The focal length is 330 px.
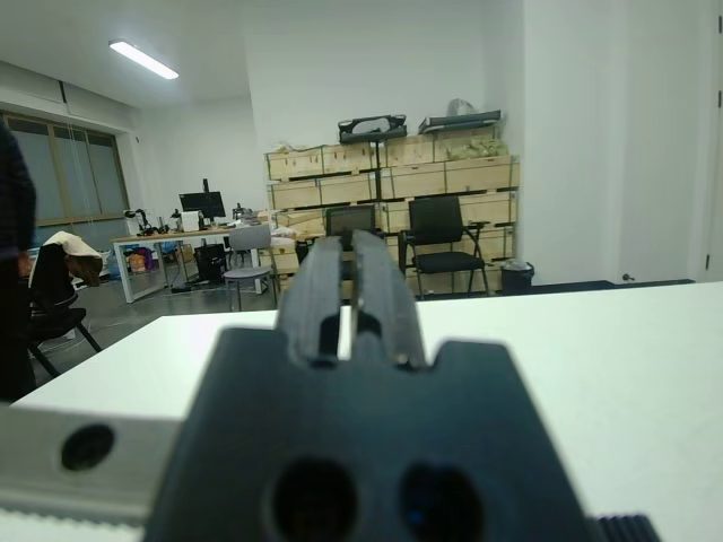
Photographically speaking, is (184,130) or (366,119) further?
(184,130)

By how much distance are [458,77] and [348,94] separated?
32.85 inches

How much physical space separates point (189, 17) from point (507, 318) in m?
3.187

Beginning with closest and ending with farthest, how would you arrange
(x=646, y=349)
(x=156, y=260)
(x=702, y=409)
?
(x=702, y=409) → (x=646, y=349) → (x=156, y=260)

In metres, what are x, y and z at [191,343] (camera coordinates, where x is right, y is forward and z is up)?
(-0.242, 0.538, -0.115)

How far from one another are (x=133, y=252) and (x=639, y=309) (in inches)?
152.05

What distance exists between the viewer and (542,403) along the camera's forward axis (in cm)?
31.7

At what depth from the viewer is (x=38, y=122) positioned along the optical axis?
3.486m

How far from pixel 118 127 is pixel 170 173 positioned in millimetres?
801

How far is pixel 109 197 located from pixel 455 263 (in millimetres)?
4409

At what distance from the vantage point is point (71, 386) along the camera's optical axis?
43.3cm

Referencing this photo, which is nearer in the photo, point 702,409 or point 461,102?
point 702,409

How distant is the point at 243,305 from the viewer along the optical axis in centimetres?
254.7

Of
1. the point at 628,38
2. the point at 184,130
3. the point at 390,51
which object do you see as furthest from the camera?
the point at 184,130

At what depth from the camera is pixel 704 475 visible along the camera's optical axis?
8.52 inches

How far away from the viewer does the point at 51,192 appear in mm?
3627

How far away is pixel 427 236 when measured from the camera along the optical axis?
2.426 metres

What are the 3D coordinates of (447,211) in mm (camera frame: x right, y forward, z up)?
(767, 2401, 440)

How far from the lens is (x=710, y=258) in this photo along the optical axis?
2046 millimetres

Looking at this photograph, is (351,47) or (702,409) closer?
(702,409)

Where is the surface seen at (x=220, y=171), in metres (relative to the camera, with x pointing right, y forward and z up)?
(-1.500, 4.147, 1.266)

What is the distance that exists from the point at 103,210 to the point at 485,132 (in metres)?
4.460

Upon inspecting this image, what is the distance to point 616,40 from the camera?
6.364 feet
